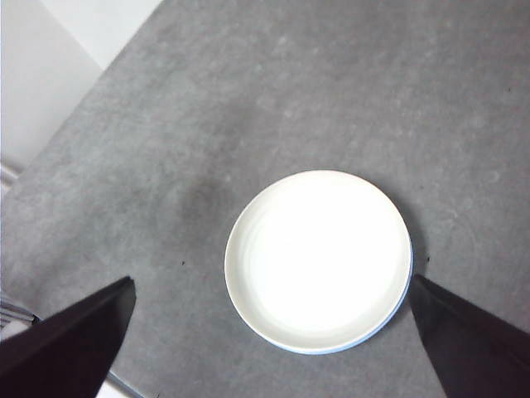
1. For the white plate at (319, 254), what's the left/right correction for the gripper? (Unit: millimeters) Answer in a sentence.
To line the gripper up with the white plate at (319, 254), it needs to move 54 millimeters to the right.
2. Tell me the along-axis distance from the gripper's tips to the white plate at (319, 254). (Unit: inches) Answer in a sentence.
The white plate at (319, 254) lies ahead of the gripper tips, along the gripper axis, by 10.6 inches.
